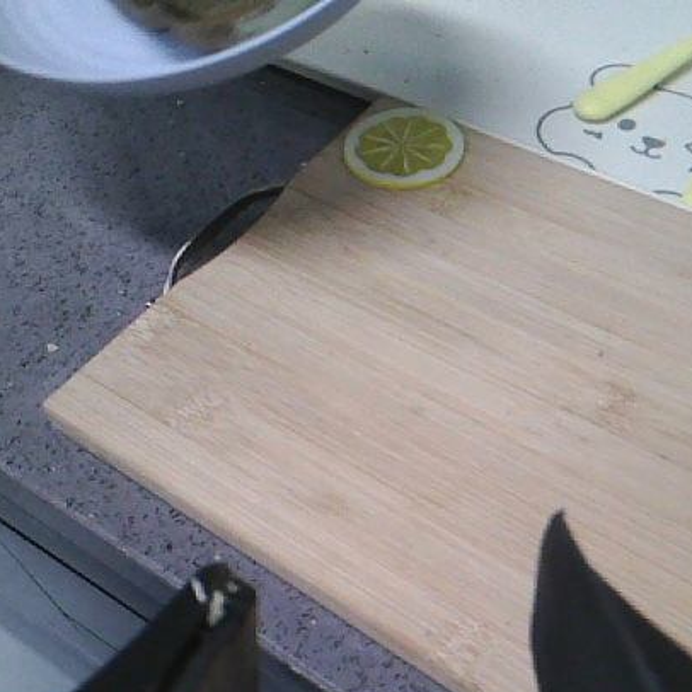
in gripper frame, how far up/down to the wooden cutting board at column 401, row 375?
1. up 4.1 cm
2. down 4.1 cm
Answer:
2
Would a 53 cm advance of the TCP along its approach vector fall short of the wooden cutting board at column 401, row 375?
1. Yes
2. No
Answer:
2
